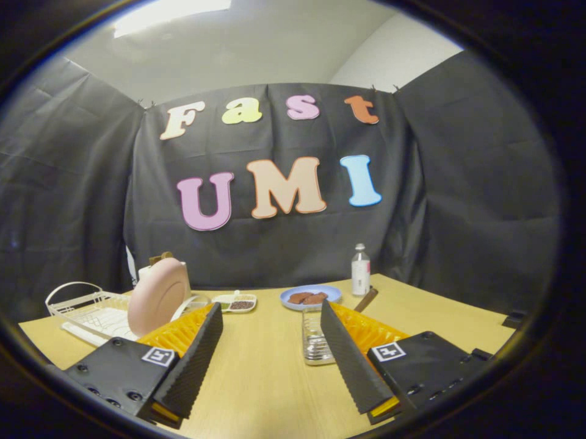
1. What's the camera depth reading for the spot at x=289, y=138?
about 98.7 cm
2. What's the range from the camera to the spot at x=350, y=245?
about 94.0 cm
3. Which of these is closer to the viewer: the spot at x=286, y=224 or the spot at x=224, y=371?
the spot at x=224, y=371
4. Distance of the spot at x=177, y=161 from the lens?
about 91.4 cm
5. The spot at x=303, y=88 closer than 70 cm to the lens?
no
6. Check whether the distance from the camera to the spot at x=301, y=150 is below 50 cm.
no
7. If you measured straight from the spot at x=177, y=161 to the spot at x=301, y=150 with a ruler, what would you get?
about 67.1 cm
